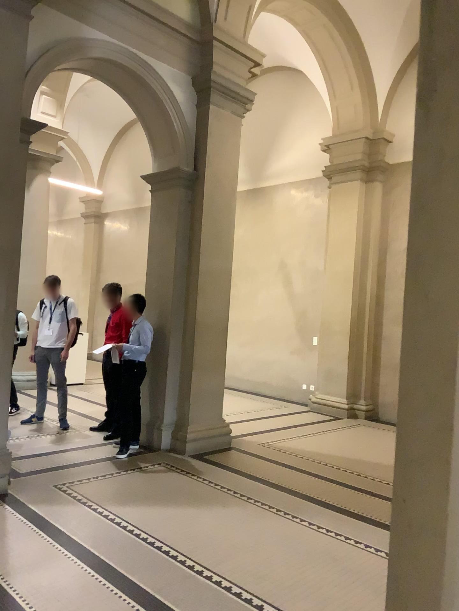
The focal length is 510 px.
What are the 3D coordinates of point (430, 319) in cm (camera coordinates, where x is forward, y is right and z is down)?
(118, 47, 5)

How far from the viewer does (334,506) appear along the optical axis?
4250 millimetres

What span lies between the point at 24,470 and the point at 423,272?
4369 mm

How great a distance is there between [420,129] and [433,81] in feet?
0.37

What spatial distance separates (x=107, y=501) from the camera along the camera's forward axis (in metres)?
4.03

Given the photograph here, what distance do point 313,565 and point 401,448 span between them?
2.41 metres

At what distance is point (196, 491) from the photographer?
4.42 m

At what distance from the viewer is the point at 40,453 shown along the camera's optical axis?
4.99 metres

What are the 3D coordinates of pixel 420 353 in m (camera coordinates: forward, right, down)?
(1.20, 0.45, 0.13)

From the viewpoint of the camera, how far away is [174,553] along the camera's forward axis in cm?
327

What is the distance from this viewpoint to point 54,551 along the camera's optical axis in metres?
3.21

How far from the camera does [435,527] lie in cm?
113

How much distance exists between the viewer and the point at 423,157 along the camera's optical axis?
1.23 metres

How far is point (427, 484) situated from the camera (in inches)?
45.6

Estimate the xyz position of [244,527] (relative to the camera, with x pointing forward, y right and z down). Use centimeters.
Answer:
(376, 11, 168)

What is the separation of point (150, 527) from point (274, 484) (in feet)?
4.84
